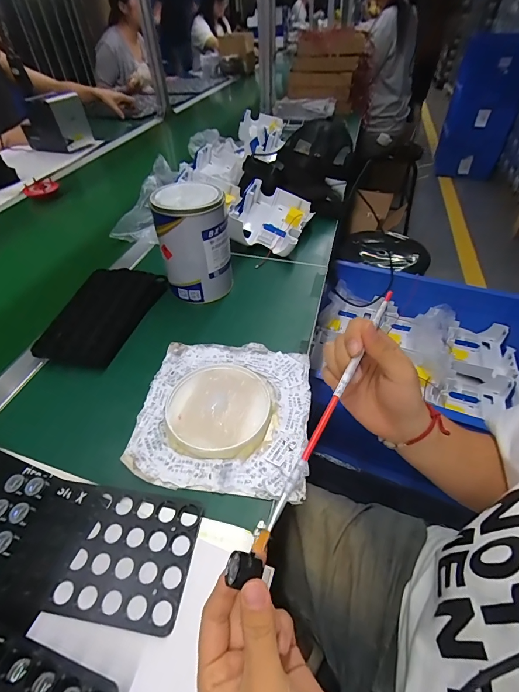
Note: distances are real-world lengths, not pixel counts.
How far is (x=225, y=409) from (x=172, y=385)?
0.279ft

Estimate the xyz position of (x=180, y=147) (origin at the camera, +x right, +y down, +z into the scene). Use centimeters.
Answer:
(-35.2, -88.1, 152.1)

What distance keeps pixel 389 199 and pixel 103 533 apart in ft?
6.265

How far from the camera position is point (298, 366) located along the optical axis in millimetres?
450

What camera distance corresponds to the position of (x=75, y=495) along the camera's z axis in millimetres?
336

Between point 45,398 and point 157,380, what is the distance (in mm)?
144

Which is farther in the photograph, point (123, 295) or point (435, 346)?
point (435, 346)

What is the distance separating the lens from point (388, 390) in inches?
11.83

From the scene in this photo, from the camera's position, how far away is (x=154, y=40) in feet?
4.259

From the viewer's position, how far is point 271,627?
19.6 cm

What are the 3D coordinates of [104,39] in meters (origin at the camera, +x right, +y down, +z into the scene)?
(-0.784, -1.554, 1.737)

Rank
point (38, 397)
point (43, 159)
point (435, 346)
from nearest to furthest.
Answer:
point (38, 397) < point (435, 346) < point (43, 159)

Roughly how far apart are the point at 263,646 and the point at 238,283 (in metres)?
0.495

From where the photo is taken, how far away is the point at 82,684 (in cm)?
23.0

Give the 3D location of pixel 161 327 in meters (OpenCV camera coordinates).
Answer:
(-0.151, -0.028, 0.530)

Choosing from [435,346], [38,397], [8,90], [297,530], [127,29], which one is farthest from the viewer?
[127,29]

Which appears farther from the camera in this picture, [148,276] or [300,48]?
[300,48]

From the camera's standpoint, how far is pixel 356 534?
1.513 ft

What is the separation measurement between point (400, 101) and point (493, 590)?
2173 mm

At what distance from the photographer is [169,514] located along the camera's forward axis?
12.69 inches

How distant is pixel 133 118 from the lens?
4.657ft

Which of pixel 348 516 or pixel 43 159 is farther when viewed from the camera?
pixel 43 159

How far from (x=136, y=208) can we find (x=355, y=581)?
2.380 feet
